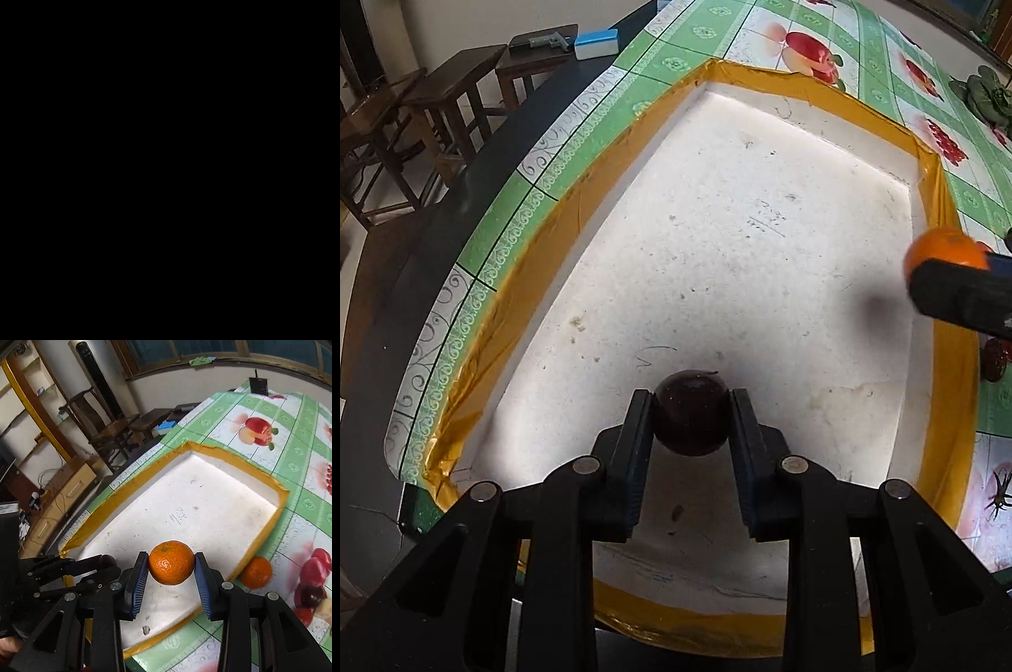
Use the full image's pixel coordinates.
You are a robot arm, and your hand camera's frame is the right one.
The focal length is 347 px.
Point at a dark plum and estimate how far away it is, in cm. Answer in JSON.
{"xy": [690, 411], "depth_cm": 10.9}
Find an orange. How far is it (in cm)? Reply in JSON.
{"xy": [945, 248], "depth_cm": 9.1}
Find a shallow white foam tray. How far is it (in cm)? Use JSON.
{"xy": [819, 212], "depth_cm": 19.4}
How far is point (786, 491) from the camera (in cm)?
7.2
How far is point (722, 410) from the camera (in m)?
0.112
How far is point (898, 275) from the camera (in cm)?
18.5
